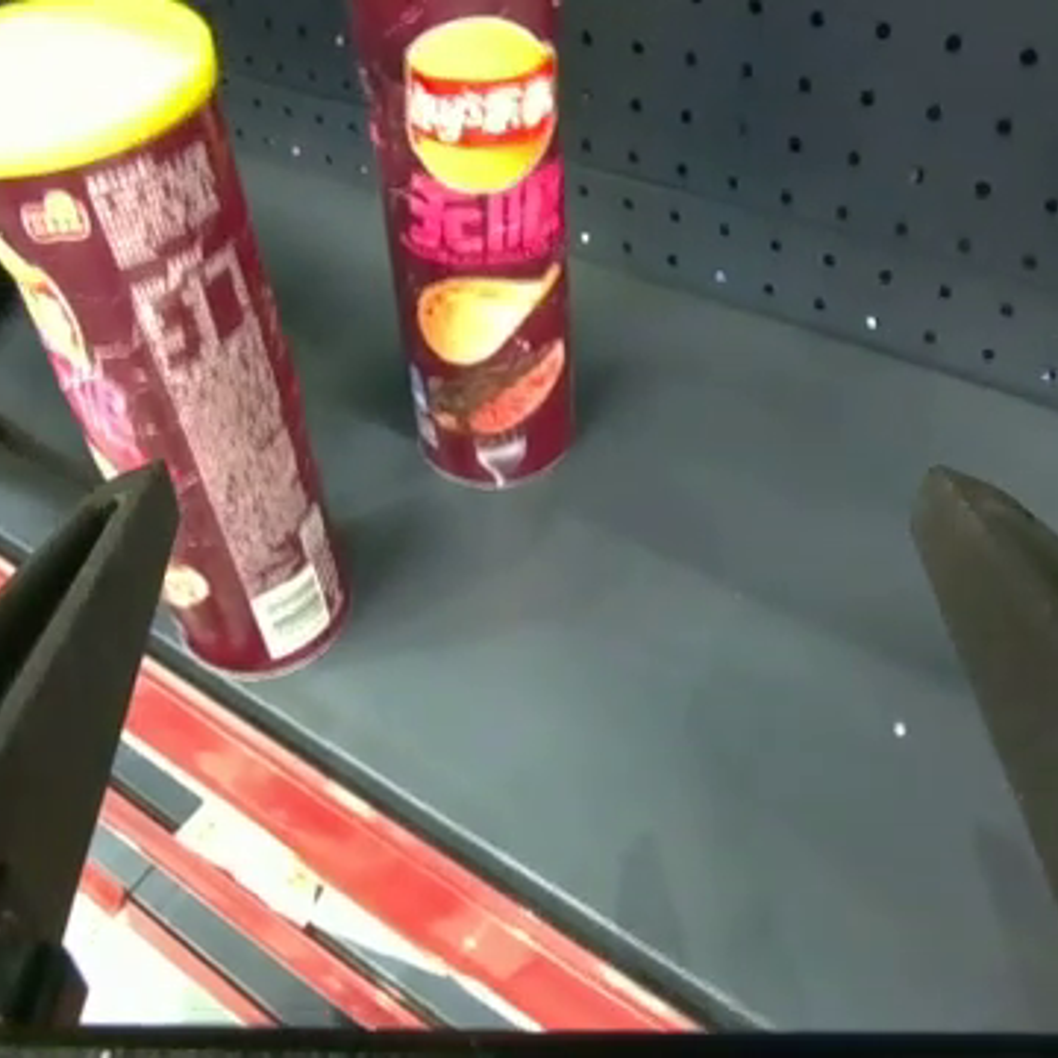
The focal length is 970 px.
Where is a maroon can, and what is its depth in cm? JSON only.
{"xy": [454, 54], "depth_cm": 25.9}
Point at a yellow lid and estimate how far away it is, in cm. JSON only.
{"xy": [48, 83], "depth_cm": 19.5}
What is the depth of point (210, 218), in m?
0.21
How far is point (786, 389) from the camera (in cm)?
41.7
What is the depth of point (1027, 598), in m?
0.10
